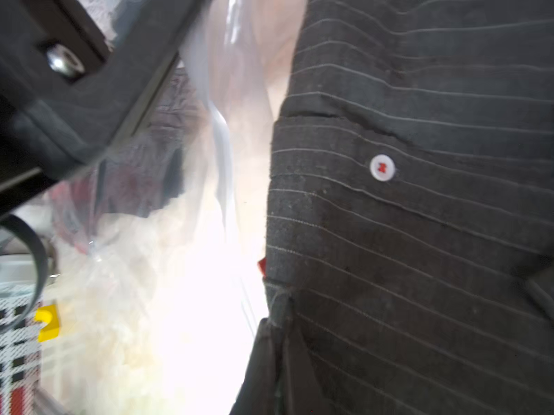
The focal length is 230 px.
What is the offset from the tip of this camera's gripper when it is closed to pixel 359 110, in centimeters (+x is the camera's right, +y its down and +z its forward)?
(4.0, -9.4, 1.7)

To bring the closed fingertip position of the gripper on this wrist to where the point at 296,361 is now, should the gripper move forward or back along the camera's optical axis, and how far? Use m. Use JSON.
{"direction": "back", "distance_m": 0.024}

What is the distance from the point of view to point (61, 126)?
0.062m

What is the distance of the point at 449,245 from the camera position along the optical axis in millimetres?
99

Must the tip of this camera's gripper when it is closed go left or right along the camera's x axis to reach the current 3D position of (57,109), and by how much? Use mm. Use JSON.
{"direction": "left", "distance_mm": 58}

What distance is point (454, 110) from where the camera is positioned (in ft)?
0.322

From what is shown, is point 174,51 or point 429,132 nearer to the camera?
point 174,51

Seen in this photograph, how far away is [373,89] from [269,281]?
10.3 centimetres

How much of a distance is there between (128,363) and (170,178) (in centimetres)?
24.0

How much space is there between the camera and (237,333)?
0.663 ft

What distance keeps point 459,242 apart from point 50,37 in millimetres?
151

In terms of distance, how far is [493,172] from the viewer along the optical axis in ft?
0.305

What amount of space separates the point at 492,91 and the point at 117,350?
45.1 cm

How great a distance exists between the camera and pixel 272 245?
0.126 metres

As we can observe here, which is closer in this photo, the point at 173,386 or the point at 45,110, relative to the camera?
the point at 45,110

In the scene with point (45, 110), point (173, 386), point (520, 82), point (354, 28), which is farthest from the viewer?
point (173, 386)

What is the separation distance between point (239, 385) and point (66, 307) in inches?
18.87

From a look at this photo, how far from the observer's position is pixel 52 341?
0.511 meters

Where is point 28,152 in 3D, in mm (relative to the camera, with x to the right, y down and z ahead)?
(-71, -15, 66)

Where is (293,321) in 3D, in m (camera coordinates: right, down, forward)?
(0.006, 0.041, 0.091)

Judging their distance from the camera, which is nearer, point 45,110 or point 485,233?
point 45,110

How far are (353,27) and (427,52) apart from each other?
0.035 m

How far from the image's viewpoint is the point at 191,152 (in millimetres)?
242

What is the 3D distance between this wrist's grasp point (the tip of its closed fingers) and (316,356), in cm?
2.7

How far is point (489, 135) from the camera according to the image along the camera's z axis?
0.305 ft

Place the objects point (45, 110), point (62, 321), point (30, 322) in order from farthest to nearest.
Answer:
point (30, 322)
point (62, 321)
point (45, 110)

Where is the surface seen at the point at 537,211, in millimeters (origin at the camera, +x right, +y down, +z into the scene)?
(96, 2, 86)
